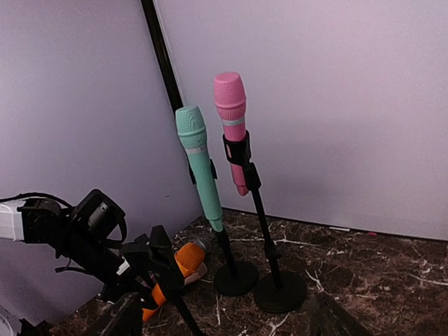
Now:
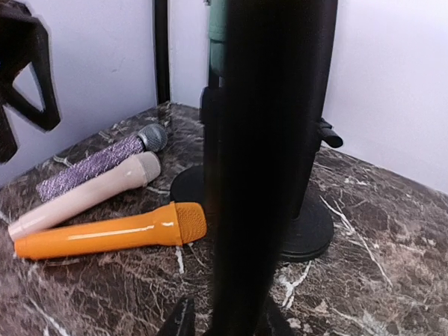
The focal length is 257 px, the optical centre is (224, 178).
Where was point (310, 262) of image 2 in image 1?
[289, 313]
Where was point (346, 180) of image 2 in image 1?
[328, 253]
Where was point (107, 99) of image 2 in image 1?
[167, 216]
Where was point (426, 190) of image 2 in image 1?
[399, 243]
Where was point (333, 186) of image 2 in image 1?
[316, 260]
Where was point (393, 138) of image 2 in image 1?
[367, 208]
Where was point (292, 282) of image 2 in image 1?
[275, 324]
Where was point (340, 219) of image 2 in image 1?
[315, 283]
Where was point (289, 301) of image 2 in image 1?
[272, 335]
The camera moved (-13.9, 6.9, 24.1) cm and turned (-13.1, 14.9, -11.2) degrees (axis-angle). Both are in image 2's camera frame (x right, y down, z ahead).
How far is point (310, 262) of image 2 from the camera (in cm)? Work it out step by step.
Match in image 1: (289, 313)
Lens distortion: too large to triangulate
Estimated depth ≈ 26.8 cm
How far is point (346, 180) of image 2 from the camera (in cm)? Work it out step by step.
Match in image 1: (328, 253)
Lens distortion: too large to triangulate
Estimated depth ≈ 40.1 cm
